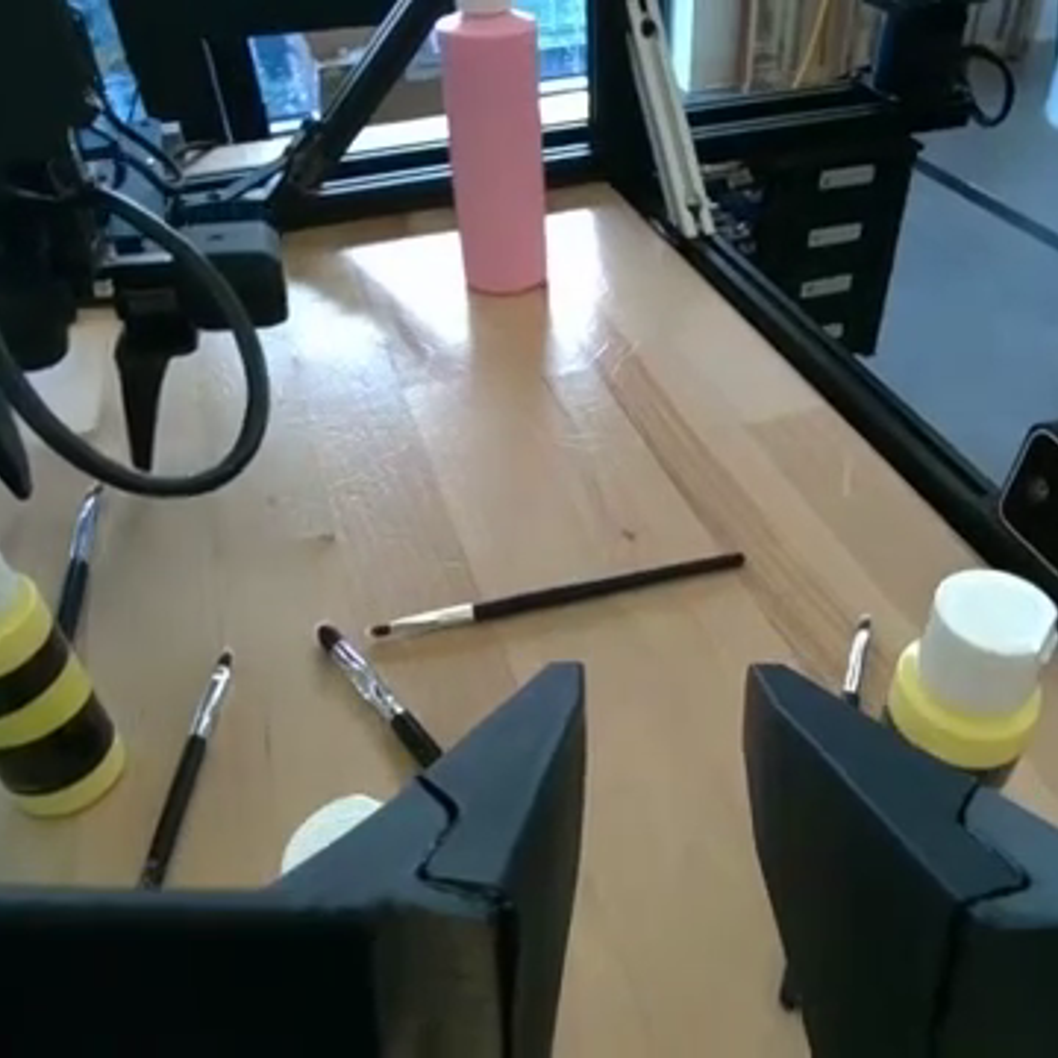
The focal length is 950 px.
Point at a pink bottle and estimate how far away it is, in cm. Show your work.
Position in the image: (483, 174)
Opposite edges: (450, 148), (538, 144)
Span in the image = √((538 − 450)² + (148 − 144)²) = 88 px
True span ≈ 4.6 cm
Distance from the camera = focal length × true span / span in the image = 950 × 4.6 / 88 = 49.7 cm
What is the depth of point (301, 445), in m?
0.43
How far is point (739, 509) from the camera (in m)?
0.39
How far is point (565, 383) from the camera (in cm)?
46.7
